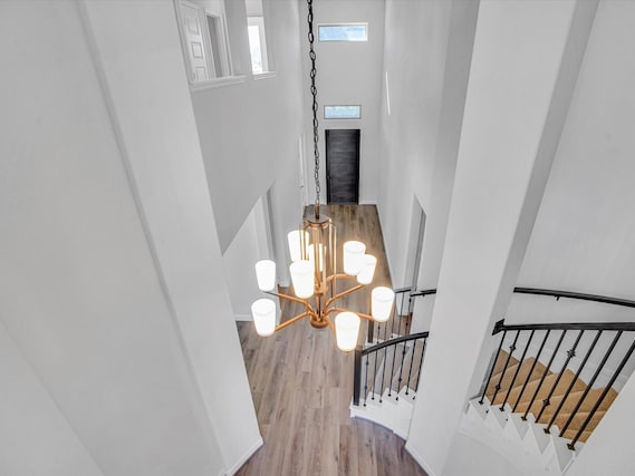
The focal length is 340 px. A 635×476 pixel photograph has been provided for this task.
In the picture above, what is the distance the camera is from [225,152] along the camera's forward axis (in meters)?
2.82

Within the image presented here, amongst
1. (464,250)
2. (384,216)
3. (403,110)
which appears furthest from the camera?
(384,216)

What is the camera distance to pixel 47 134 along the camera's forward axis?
1220 mm

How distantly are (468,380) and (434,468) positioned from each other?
1.46m

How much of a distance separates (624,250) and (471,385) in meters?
1.73

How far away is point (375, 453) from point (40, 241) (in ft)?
11.4

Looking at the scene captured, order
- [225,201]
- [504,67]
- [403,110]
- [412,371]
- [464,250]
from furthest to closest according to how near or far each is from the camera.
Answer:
[403,110] > [412,371] > [225,201] > [464,250] > [504,67]

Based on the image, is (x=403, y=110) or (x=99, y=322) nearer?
(x=99, y=322)

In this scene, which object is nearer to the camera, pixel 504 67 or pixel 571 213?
pixel 504 67

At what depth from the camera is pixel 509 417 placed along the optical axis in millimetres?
2184

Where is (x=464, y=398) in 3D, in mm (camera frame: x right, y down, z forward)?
(1003, 1091, 2298)

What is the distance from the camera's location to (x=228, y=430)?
9.73ft

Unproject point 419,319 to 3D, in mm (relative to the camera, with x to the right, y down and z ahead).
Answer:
(1300, 1038, 4335)

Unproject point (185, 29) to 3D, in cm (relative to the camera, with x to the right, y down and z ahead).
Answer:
(-105, -167, 278)

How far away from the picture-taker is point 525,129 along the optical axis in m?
1.38

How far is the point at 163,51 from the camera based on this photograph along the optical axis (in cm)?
165

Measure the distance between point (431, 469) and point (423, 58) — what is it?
4.14 metres

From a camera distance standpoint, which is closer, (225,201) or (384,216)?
(225,201)

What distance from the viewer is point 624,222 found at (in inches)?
102

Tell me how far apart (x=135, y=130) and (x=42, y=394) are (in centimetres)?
107

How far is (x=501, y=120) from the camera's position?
1.54m

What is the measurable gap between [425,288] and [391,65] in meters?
4.41

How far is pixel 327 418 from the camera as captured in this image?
3793 mm
